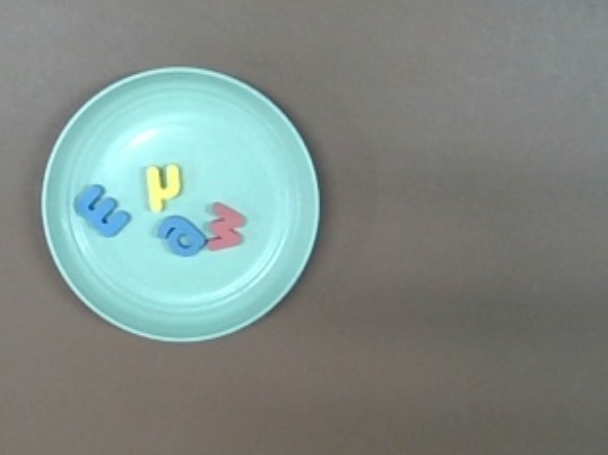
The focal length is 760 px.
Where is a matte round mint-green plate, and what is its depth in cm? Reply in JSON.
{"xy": [201, 277], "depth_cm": 57.8}
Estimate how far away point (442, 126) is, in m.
0.561
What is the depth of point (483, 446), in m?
0.611
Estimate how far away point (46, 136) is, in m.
0.568
